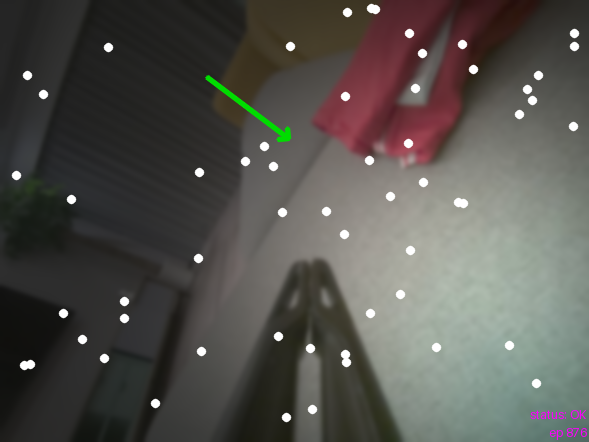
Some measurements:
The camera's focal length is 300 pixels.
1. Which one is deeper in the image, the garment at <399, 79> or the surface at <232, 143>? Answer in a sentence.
Comparing the surface at <232, 143> with the garment at <399, 79>, the object at greater depth is the surface at <232, 143>.
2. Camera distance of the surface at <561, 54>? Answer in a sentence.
From the lens, the surface at <561, 54> is about 0.5 ft away.
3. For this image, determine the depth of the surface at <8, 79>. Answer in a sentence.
The camera is separated from the surface at <8, 79> by 9.9 ft.
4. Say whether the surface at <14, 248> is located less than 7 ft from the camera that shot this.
no
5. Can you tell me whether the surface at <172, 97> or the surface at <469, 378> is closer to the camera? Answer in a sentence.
Of the surface at <172, 97> and the surface at <469, 378>, the camera is closer to the surface at <469, 378>.
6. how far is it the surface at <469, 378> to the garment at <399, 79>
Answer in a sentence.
The garment at <399, 79> lies at a distance from the surface at <469, 378> of about 0.6 ft.
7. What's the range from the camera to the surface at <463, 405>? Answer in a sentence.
Measured from the camera, the surface at <463, 405> is 0.4 ft away.
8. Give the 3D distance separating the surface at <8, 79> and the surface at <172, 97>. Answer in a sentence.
The distance from the surface at <8, 79> to the surface at <172, 97> is 4.9 ft.
